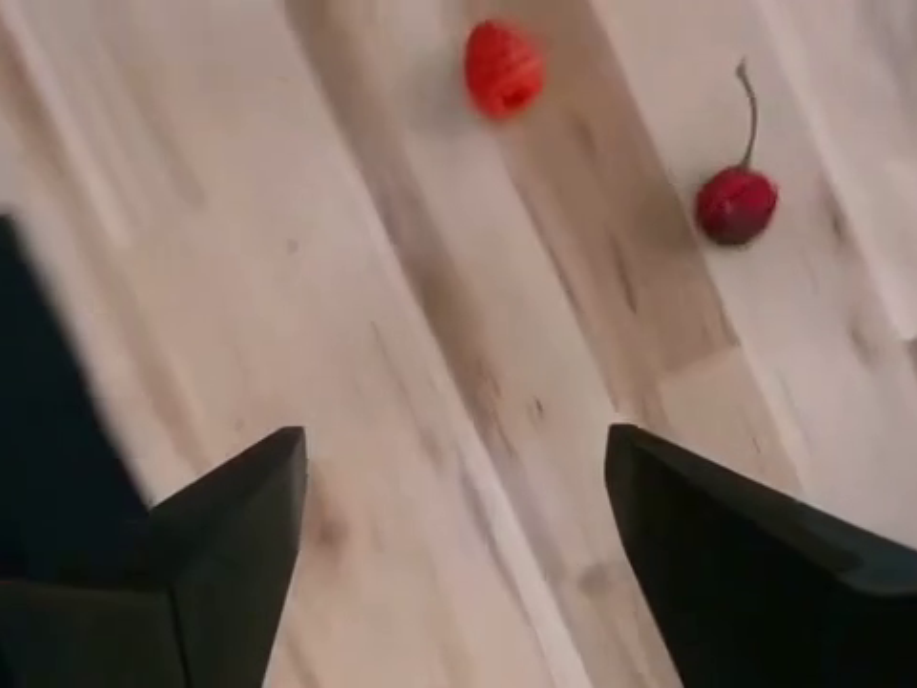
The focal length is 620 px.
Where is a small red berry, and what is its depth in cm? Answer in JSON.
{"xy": [503, 69], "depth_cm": 17.8}
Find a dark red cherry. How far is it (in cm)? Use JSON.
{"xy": [736, 201], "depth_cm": 17.9}
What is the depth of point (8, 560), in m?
0.212
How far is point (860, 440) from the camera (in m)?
0.194
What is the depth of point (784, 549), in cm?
6.4
